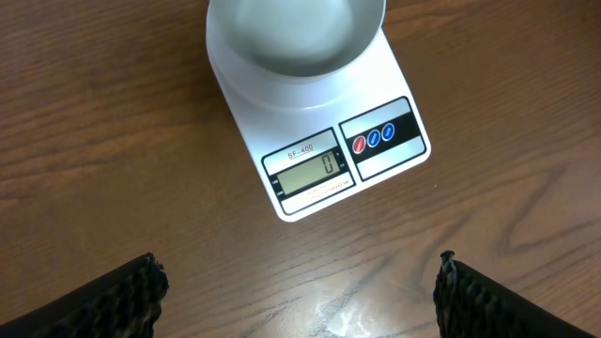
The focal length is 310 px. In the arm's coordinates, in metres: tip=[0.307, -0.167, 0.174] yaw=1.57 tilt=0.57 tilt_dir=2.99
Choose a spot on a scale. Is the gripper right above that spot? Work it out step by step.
Scale: pixel (332, 130)
Where the gripper would land: (282, 227)
Offset right in the image ≈ 0.041 m
Offset up in the image ≈ 0.084 m
Image right, in the arm's axes = (cos(yaw), sin(yaw)) = (cos(1.57), sin(1.57)) = (0.001, 1.000)
Image up, in the arm's axes = (-sin(yaw), cos(yaw)) = (-1.000, 0.001)
Move = offset right * image right + offset up * image up = 0.041 * (0.001, 1.000) + 0.084 * (-1.000, 0.001) = (-0.084, 0.041) m
Target = tip + move = (0.307, -0.167) + (-0.084, 0.041) = (0.223, -0.126) m
Length of the move = sqrt((-0.084)^2 + 0.041^2) = 0.093 m
Lined up (within 0.02 m)? 0.093 >= 0.02, so no
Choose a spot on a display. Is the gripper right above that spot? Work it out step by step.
Display: pixel (320, 167)
Where the gripper would land: (282, 227)
Offset right in the image ≈ 0.032 m
Offset up in the image ≈ 0.052 m
Image right, in the arm's axes = (cos(yaw), sin(yaw)) = (cos(1.57), sin(1.57)) = (0.001, 1.000)
Image up, in the arm's axes = (-sin(yaw), cos(yaw)) = (-1.000, 0.001)
Move = offset right * image right + offset up * image up = 0.032 * (0.001, 1.000) + 0.052 * (-1.000, 0.001) = (-0.052, 0.032) m
Target = tip + move = (0.307, -0.167) + (-0.052, 0.032) = (0.255, -0.135) m
Length of the move = sqrt((-0.052)^2 + 0.032^2) = 0.061 m
Lined up (within 0.02 m)? 0.061 >= 0.02, so no
